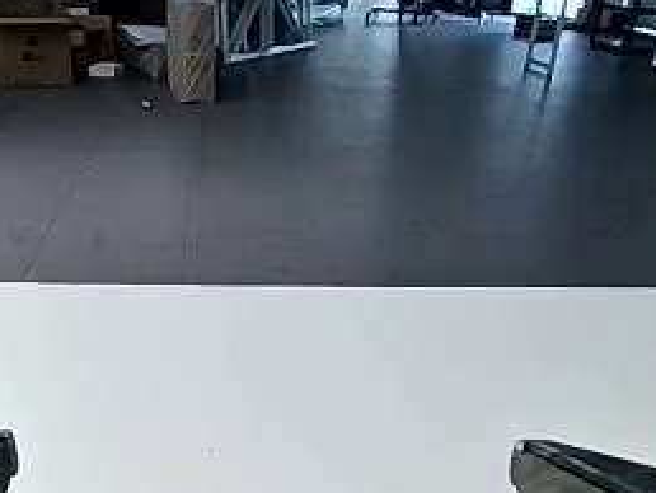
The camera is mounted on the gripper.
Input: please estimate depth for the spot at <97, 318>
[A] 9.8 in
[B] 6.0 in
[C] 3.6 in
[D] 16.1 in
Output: D
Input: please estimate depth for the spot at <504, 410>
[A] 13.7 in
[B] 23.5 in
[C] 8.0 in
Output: A
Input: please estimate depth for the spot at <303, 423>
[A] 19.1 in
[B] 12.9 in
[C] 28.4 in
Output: B
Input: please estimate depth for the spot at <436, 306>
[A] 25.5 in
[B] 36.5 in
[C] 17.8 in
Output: C
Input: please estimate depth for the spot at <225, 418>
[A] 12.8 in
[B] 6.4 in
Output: A
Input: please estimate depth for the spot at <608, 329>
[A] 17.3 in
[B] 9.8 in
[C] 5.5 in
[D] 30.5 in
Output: A
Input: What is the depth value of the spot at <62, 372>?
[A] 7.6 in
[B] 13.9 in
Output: B
